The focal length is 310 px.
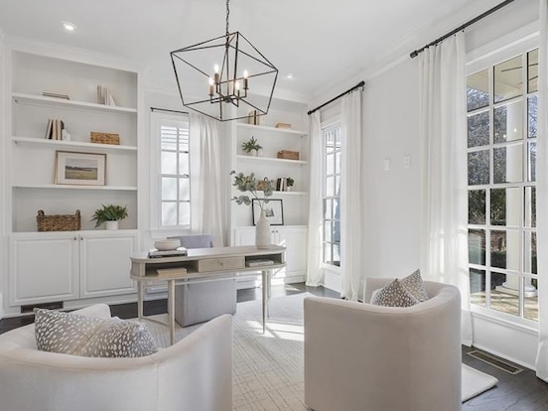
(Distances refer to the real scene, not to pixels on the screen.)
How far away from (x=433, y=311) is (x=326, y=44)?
2.99 m

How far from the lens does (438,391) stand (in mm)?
1451

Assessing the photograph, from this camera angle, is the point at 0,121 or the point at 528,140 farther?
the point at 0,121

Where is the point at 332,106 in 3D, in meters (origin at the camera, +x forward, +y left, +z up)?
(4.53, -0.84, 1.43)

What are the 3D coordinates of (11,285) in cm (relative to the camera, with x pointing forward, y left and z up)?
(337, 278, -85)

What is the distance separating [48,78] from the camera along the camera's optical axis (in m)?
3.80

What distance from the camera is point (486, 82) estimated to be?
2617 mm

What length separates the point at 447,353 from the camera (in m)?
1.48

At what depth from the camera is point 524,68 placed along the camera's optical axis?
2363 mm

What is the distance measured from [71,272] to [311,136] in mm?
3622

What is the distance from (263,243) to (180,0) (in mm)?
2239

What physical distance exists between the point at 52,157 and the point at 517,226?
15.8 ft

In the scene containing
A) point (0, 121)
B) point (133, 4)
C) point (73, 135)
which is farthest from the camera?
point (73, 135)

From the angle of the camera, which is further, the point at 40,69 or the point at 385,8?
the point at 40,69

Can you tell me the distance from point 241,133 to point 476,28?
319 cm

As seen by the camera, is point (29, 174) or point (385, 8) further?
point (29, 174)

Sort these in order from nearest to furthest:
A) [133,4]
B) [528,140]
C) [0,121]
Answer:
[528,140] → [133,4] → [0,121]

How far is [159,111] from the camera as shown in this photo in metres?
4.33

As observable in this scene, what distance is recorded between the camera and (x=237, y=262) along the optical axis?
8.93 feet

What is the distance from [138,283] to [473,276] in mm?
2858

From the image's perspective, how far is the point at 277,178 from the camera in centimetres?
510

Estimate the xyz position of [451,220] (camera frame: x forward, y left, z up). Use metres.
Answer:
(2.69, -1.53, -0.13)

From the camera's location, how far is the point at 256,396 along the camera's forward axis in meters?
1.94
